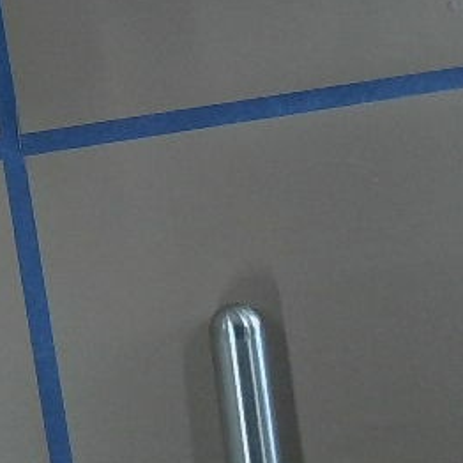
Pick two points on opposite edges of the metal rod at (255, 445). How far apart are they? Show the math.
Real span ≈ 2.2 cm
Endpoints: (227, 449), (278, 442)
Span in the image = √((278 − 227)² + (449 − 442)²) = 51 px
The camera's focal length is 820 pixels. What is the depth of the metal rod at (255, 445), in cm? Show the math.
Distance from the camera = focal length × real span ÷ span in the image = 820 × 2.2 ÷ 51 = 35.4 cm
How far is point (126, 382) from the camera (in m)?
0.37
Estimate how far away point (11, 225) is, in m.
0.36
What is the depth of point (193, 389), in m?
0.37
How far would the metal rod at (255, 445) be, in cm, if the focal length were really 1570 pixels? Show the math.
Distance from the camera = focal length × real span ÷ span in the image = 1570 × 2.2 ÷ 51 = 67.7 cm
